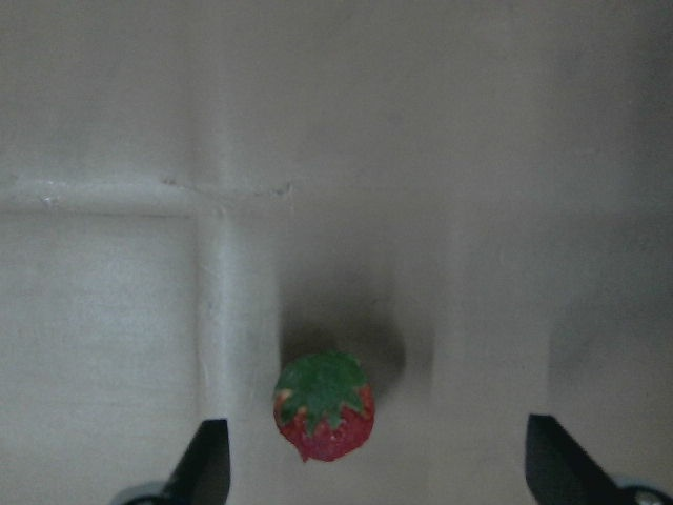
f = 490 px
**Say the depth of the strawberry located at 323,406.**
14.3 cm

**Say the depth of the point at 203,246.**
16.0 cm

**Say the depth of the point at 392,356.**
16.8 cm

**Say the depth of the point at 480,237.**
16.0 cm

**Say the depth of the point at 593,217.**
15.9 cm

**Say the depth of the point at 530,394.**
17.0 cm

